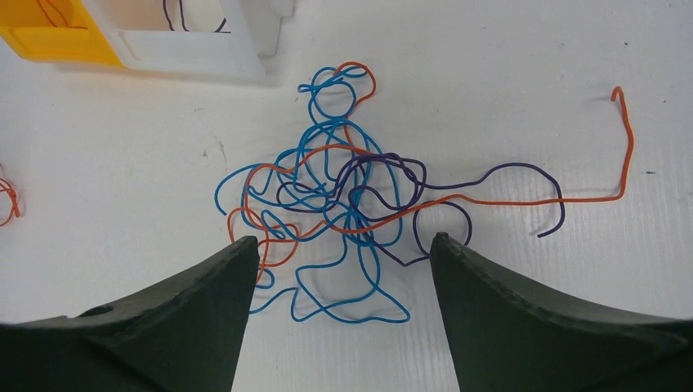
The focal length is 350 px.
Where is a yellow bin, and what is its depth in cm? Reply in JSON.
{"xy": [49, 30], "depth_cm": 27.0}
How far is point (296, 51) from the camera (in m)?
0.254
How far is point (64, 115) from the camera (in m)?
0.330
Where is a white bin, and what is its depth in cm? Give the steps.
Position in the image: (198, 51)
Edges: (106, 38), (277, 38)
Apparent size = 277 - 106 = 171 px
Real size ≈ 12.1 cm
Distance from the camera = focal length * real size / apparent size = 350 * 12.1 / 171 = 24.8 cm
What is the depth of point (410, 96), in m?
0.227
